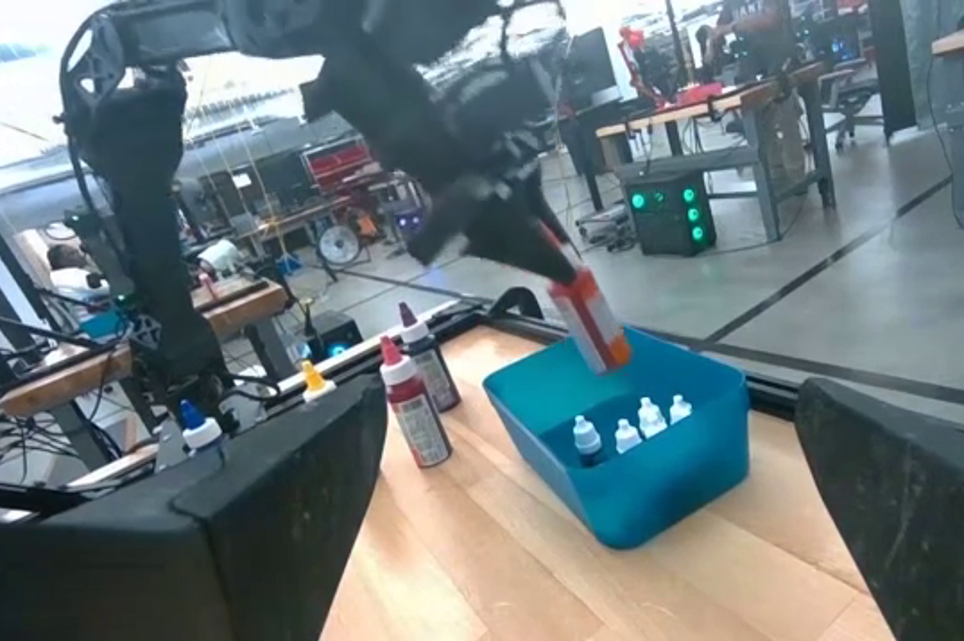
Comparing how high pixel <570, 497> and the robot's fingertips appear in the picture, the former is lower.
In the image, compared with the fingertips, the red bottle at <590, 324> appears higher.
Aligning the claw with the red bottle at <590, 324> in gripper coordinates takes 2.6 centimeters to the right and 9.1 centimeters down.
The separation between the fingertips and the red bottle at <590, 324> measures 30.8 centimeters.
